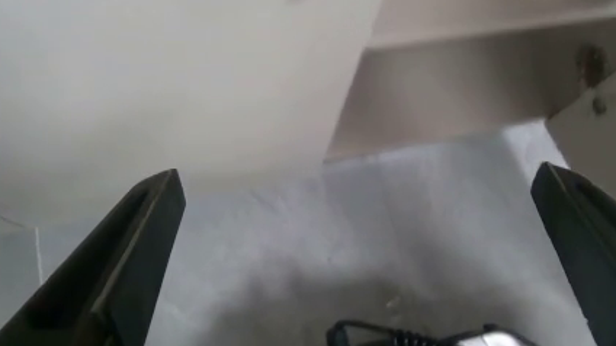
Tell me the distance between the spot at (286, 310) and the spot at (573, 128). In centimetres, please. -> 51.0 cm
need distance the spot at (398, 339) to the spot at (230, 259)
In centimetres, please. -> 31.6 cm
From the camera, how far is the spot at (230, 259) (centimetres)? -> 72.8 cm
